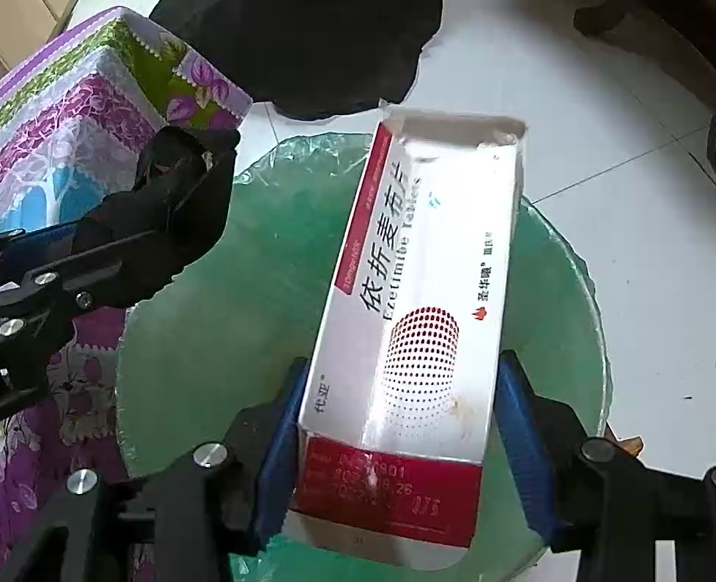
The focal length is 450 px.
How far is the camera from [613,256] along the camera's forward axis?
0.680 meters

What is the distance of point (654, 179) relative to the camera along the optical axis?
2.353ft

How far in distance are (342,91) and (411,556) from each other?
0.994 meters

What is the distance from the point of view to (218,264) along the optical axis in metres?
0.261

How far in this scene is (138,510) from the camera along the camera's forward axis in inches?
2.66

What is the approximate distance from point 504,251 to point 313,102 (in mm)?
940

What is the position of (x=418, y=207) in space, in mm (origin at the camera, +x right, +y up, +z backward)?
(18, 25, -133)

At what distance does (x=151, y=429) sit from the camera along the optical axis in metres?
0.205

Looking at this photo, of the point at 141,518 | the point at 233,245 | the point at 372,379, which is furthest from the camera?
the point at 233,245

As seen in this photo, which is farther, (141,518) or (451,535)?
(451,535)

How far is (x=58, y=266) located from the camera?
11.1 centimetres

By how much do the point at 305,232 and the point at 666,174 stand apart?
2.630ft

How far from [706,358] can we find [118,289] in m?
0.783

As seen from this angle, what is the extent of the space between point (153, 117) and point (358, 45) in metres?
0.679

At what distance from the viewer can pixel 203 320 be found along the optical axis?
259 mm

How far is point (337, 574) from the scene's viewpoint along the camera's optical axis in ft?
0.564

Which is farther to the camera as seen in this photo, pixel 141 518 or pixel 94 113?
pixel 94 113

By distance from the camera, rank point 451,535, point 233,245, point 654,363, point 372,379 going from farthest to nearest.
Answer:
point 654,363, point 233,245, point 372,379, point 451,535

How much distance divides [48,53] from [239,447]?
1.891ft

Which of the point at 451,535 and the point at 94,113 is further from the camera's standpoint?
the point at 94,113

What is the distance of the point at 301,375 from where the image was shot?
0.362 feet

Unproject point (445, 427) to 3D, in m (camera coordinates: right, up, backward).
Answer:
(0.020, -0.033, -0.103)

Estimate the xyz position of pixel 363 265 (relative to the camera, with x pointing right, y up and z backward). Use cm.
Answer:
(0.1, 0.7, -12.3)
